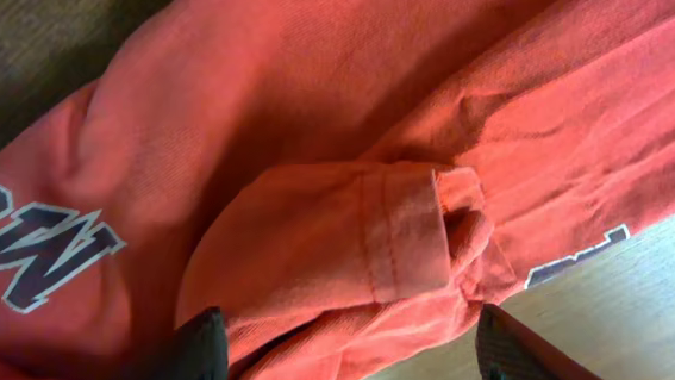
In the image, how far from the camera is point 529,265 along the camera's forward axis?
16.8 centimetres

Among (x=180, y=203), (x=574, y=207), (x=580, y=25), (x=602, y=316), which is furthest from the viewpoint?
(x=602, y=316)

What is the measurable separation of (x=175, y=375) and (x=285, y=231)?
0.052 metres

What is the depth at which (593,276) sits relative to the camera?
190 mm

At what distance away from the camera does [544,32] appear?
10.9 cm

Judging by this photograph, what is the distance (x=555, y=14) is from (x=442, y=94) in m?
0.039

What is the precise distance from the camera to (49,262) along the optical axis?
131 mm

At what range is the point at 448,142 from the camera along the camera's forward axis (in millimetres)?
124

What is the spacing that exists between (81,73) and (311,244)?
0.281 feet

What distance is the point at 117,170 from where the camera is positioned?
12.1 cm

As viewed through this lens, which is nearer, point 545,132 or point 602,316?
point 545,132

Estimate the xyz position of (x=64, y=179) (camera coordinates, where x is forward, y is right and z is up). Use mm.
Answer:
(120, -83, 3)

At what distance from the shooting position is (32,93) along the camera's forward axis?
0.392 feet

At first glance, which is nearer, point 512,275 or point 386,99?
point 386,99

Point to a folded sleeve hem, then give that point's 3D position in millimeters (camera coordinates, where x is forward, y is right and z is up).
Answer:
(401,236), at (108, 18, -13)

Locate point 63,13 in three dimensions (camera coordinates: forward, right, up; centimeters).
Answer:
(11.0, -7.6, 4.9)

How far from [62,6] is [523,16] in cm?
13.2

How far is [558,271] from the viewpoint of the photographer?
17.1cm
